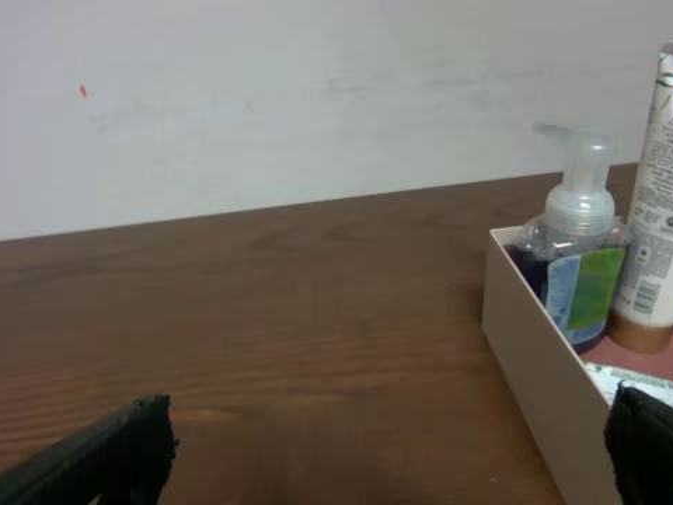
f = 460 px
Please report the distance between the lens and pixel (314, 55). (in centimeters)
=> Around 54.1 centimeters
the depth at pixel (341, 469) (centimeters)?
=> Around 27.6 centimeters
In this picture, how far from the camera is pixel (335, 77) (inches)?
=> Around 21.9 inches
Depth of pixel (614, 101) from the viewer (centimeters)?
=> Around 60.1 centimeters
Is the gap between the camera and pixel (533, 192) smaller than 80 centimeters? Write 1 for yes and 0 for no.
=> 1
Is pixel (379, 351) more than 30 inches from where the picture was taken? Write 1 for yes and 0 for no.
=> 0
